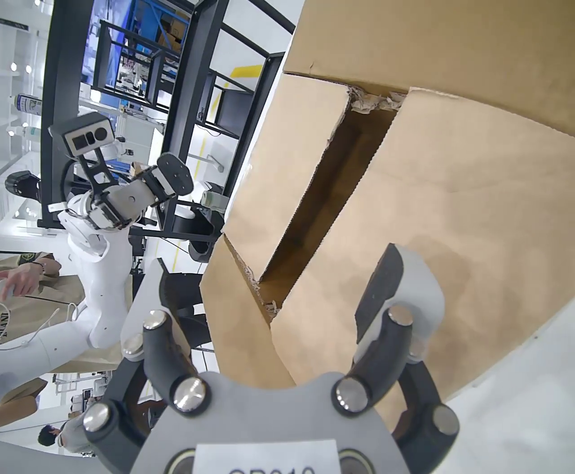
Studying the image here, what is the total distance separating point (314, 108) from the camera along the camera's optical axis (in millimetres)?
209

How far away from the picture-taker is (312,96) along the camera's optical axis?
8.31 inches

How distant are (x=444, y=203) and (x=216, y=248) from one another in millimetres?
302

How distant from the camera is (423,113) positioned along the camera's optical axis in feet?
0.426

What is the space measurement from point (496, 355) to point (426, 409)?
6.8 centimetres

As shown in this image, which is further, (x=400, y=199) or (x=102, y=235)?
(x=102, y=235)

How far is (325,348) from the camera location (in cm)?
17.6

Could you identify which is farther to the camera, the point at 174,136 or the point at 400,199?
the point at 174,136

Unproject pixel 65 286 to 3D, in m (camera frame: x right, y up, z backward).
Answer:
(-0.739, -0.204, -0.673)

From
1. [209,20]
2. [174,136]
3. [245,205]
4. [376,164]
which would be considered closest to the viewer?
[376,164]

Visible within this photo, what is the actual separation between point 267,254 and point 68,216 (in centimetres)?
33.5

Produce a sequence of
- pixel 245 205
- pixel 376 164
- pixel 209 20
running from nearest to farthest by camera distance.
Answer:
pixel 376 164 < pixel 245 205 < pixel 209 20

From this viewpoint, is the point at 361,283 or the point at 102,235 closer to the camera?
the point at 361,283

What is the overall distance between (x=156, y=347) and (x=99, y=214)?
303 mm

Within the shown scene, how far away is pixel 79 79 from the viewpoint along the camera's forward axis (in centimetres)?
62.7

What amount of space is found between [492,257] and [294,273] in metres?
0.254

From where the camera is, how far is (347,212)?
0.168m

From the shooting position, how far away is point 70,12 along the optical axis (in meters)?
0.420

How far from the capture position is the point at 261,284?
279 mm

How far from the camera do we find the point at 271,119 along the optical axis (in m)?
0.268

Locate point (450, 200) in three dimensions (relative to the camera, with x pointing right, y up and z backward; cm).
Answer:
(9.1, 1.4, -11.8)

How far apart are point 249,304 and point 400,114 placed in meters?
0.236

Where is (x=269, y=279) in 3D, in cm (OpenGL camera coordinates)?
(-2.3, -7.3, -29.3)
